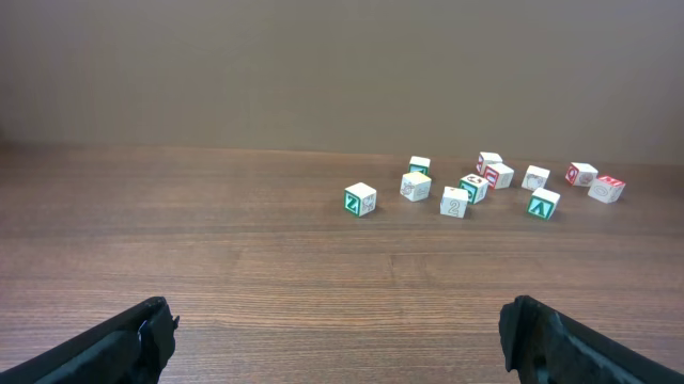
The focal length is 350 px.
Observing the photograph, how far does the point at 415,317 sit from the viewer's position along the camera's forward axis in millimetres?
311

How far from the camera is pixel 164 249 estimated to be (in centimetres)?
37.3

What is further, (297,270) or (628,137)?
(628,137)

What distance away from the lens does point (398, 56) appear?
551 millimetres

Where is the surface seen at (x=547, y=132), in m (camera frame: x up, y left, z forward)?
(0.109, -0.374, 0.629)

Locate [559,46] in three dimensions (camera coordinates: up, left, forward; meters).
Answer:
(0.236, -0.349, 0.552)

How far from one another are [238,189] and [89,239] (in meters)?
0.184

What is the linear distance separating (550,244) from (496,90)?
29.0 cm

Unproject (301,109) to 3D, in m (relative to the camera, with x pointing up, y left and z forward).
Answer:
(0.142, 0.070, 0.589)

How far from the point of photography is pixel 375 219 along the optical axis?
0.447m

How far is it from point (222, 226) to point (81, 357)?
364 millimetres

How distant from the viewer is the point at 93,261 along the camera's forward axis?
349 mm

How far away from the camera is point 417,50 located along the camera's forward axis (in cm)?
54.8

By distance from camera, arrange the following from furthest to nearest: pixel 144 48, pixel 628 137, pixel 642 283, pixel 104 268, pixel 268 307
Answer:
pixel 628 137 → pixel 144 48 → pixel 642 283 → pixel 104 268 → pixel 268 307

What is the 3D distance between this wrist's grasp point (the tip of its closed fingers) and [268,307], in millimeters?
236

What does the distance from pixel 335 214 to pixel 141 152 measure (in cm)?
37.2

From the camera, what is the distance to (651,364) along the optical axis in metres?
0.059

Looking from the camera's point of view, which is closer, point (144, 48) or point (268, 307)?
point (268, 307)

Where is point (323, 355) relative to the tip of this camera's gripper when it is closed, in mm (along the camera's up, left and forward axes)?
(-95, 15, 178)

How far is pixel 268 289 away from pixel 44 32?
1.756 feet

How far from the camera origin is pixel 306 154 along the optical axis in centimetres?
61.7

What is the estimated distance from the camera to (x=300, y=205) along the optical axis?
18.32 inches

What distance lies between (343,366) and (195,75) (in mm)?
494

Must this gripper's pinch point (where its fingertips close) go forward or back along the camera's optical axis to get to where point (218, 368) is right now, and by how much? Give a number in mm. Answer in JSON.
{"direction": "forward", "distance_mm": 163}

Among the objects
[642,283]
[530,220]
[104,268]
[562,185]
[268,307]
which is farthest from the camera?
[562,185]

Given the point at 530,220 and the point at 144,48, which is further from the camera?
the point at 144,48

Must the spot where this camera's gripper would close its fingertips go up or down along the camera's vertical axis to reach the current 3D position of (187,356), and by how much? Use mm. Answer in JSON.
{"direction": "down", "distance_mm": 93}
